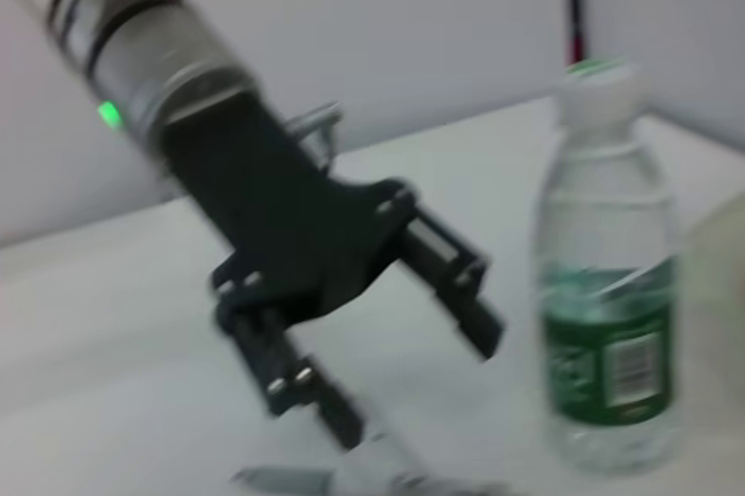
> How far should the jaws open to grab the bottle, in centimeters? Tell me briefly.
Measured across, the bottle comes to 5.7 centimetres.
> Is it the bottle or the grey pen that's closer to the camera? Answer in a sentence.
Checking the bottle against the grey pen, the one with less depth is the bottle.
